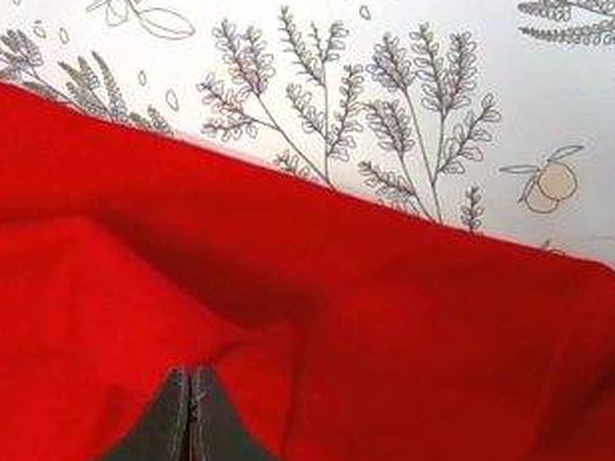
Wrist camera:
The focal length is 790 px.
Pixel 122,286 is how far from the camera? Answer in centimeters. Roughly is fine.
23 centimeters
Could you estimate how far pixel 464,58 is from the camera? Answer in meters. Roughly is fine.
0.22 meters
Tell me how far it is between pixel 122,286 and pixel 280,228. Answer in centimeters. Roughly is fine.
5 centimeters
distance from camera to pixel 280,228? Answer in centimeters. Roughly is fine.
23 centimeters
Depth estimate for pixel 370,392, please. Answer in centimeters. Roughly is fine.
22 centimeters
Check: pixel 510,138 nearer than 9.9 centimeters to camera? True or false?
false
